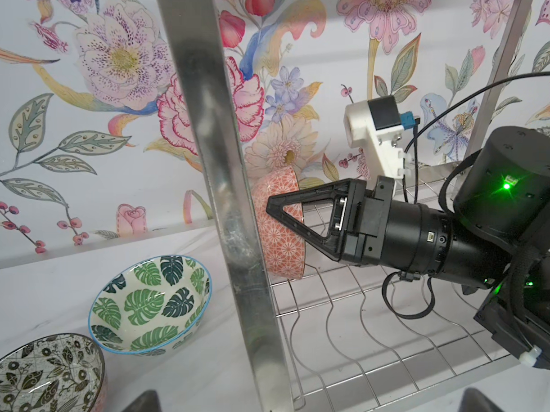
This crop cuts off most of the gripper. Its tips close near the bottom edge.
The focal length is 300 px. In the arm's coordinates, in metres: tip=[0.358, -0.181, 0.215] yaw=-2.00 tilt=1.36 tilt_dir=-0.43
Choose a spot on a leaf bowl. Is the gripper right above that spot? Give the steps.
Leaf bowl: at (150, 302)
Going straight down, the gripper lands: below the picture
Offset right in the picture ≈ -0.196 m
Offset up in the picture ≈ 0.196 m
Picture right, in the arm's axes = (cos(yaw), sin(yaw)) = (cos(-2.00), sin(-2.00)) = (-0.416, -0.909)
Picture up, in the arm's axes = (-sin(yaw), cos(yaw)) = (0.909, -0.416)
Move = offset right × picture right + offset up × picture up = -0.196 × (-0.416, -0.909) + 0.196 × (0.909, -0.416) = (0.260, 0.097) m
New position = tip + move = (0.358, -0.181) + (0.260, 0.097) = (0.618, -0.084) m
Distance to move = √(0.260² + 0.097²) = 0.278 m
Lined up (within 0.02 m)? 0.278 ≥ 0.02, so no
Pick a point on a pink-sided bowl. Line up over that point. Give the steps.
Pink-sided bowl: at (281, 256)
Going straight down, the gripper lands: below the picture
Offset right in the picture ≈ -0.030 m
Offset up in the picture ≈ 0.172 m
Picture right, in the arm's axes = (cos(yaw), sin(yaw)) = (cos(-2.00), sin(-2.00)) = (-0.416, -0.909)
Picture up, in the arm's axes = (-sin(yaw), cos(yaw)) = (0.909, -0.416)
Move = offset right × picture right + offset up × picture up = -0.030 × (-0.416, -0.909) + 0.172 × (0.909, -0.416) = (0.169, -0.044) m
New position = tip + move = (0.358, -0.181) + (0.169, -0.044) = (0.527, -0.225) m
Distance to move = √(0.169² + (-0.044)²) = 0.175 m
Lined up already (within 0.02 m)? 0.175 ≥ 0.02, so no
